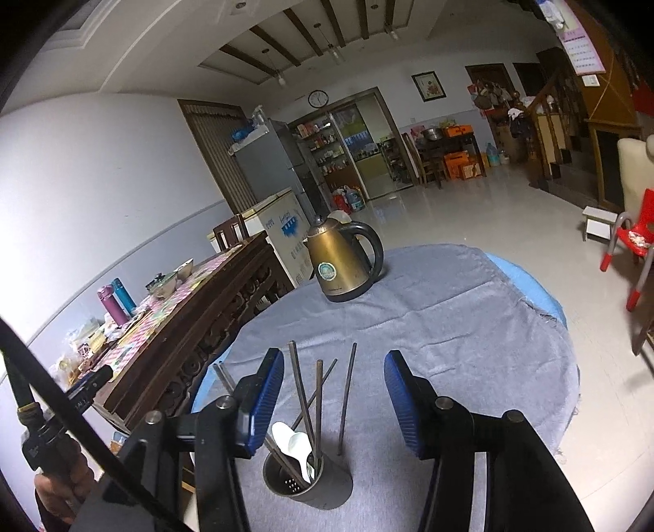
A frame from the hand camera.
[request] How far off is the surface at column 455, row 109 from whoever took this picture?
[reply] 3.29 m, roughly.
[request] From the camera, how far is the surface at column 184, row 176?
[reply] 1.96 m from the camera.
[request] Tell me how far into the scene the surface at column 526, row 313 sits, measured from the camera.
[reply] 0.36 m, roughly.
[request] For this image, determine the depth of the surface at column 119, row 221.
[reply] It's roughly 1.27 m from the lens.
